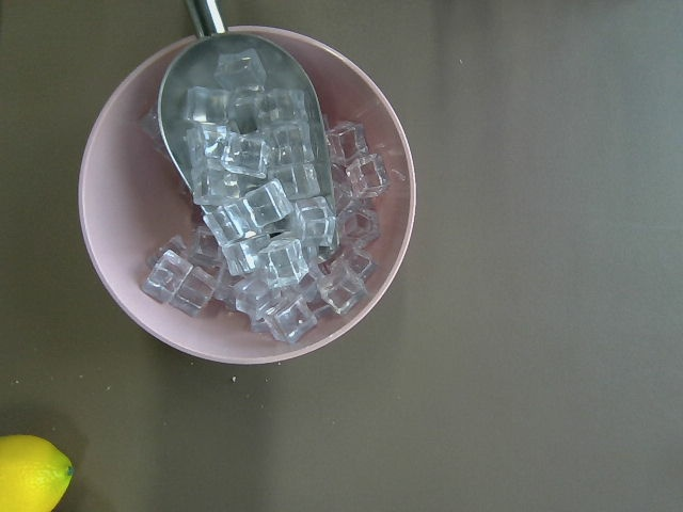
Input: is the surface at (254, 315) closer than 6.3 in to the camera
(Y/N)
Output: N
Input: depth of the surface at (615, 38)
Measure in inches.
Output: 15.2 in
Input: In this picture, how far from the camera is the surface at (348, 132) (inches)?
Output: 13.1 in
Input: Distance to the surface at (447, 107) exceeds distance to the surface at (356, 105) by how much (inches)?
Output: 2.7 in
